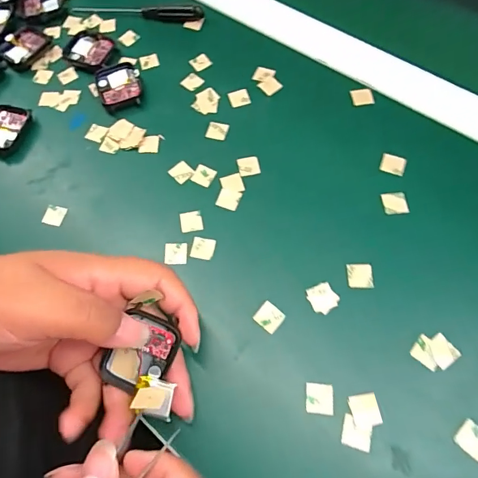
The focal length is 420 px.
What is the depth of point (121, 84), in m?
0.357
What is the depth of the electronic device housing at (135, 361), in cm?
23.8
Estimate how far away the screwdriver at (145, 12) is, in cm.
40.4
